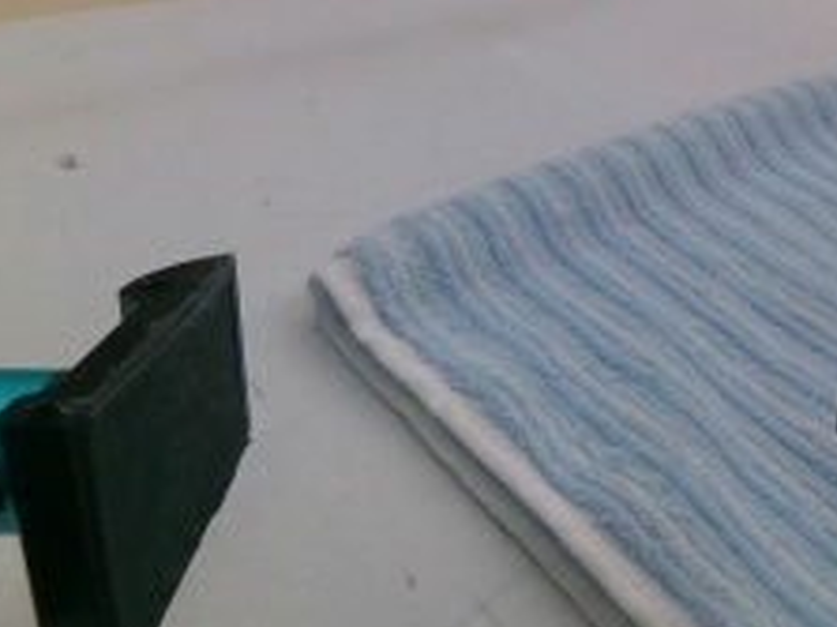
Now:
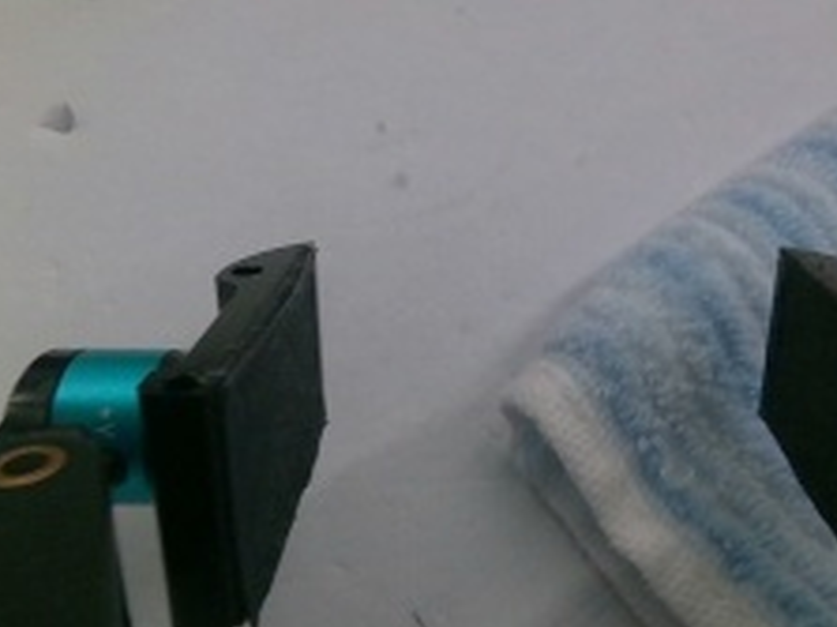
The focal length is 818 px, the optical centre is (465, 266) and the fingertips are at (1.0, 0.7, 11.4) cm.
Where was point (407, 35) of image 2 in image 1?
[281, 136]
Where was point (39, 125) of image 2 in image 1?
[53, 165]
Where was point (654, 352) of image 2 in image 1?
[389, 256]
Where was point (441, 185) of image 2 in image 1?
[292, 206]
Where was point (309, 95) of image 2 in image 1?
[219, 161]
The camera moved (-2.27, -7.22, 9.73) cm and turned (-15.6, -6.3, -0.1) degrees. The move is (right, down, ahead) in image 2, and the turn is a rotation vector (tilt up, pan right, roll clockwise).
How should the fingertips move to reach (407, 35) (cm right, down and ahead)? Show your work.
In image 1: (281, 136)
Lens distortion: small
With the camera's turn undone = (281, 136) rotated by (15.6, 6.3, 0.1) degrees = (363, -104)
Shift in y = -104 - 35 = -139 px
Pixels from centre = -104 - 266 = -370 px
Depth = (focal length * move down - pixels from centre * move ahead) / shift = (818 * (-7.22) - (-370) * 9.73) / (-139) = (-5905.96 - (-3600.1)) / (-139) = -2305.86 / (-139) = 16.6 cm
Right of the camera = (x - centre x) * depth / focal length = (407 - 465) * 16.6 / 818 = -1.2 cm
Down from the camera = (y - centre y) * depth / focal length = (35 - 266) * 16.6 / 818 = -4.7 cm
From the fingertips = (right, down, depth) - fingertips = (-1.2, -4.7, 16.6) - (1.0, 0.7, 11.4) = (-2.2, -5.4, 5.2) cm
Would closing now pinch that exact spot? no
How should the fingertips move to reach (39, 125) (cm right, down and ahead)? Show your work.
In image 1: (53, 165)
Lens distortion: small
With the camera's turn undone = (53, 165) rotated by (15.6, 6.3, 0.1) degrees = (136, -65)
Shift in y = -65 - 125 = -190 px
Pixels from centre = -65 - 266 = -331 px
Depth = (focal length * move down - pixels from centre * move ahead) / shift = (818 * (-7.22) - (-331) * 9.73) / (-190) = (-5905.96 - (-3220.63)) / (-190) = -2685.33 / (-190) = 14.1 cm
Right of the camera = (x - centre x) * depth / focal length = (39 - 465) * 14.1 / 818 = -7.3 cm
Down from the camera = (y - centre y) * depth / focal length = (125 - 266) * 14.1 / 818 = -2.4 cm
From the fingertips = (right, down, depth) - fingertips = (-7.3, -2.4, 14.1) - (1.0, 0.7, 11.4) = (-8.3, -3.1, 2.7) cm
Would closing now pinch that exact spot? no
